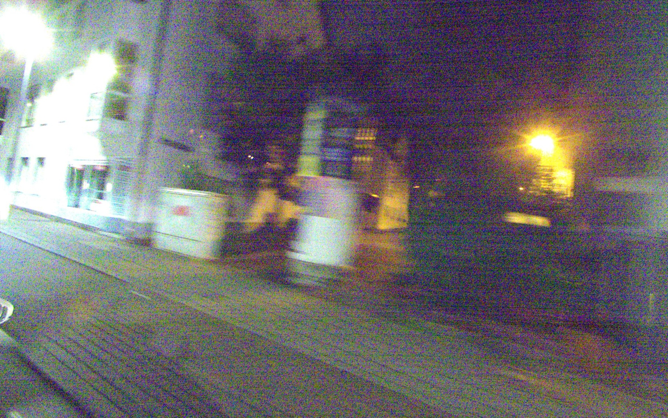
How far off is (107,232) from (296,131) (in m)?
7.05

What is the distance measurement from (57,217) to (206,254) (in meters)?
8.44

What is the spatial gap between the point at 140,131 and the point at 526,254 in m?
10.5

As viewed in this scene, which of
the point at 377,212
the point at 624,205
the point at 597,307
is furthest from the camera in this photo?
the point at 377,212

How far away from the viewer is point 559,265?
4.60 metres

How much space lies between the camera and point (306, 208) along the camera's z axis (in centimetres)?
769

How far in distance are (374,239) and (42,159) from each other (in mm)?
15485

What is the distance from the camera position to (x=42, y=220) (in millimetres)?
12759

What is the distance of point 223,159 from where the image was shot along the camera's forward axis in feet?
36.0

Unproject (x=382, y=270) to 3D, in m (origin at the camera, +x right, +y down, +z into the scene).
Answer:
(1.32, 1.40, 9.63)

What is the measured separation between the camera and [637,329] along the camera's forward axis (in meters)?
4.35

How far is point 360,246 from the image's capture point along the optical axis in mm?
14252

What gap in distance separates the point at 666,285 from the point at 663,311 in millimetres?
281

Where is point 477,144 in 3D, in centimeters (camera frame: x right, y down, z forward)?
(226, -112, 545)

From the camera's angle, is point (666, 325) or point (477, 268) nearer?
point (666, 325)

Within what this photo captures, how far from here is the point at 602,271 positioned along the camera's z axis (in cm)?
625

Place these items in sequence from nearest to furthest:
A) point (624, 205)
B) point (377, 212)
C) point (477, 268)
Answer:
point (477, 268) → point (624, 205) → point (377, 212)

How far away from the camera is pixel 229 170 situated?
41.2 feet

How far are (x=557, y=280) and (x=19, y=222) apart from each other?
587 inches

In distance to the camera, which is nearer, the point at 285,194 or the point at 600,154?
the point at 600,154

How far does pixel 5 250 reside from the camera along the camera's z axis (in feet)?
23.2

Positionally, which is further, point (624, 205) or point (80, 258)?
point (80, 258)

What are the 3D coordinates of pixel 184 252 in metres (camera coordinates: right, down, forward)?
(-3.83, 0.82, 8.72)
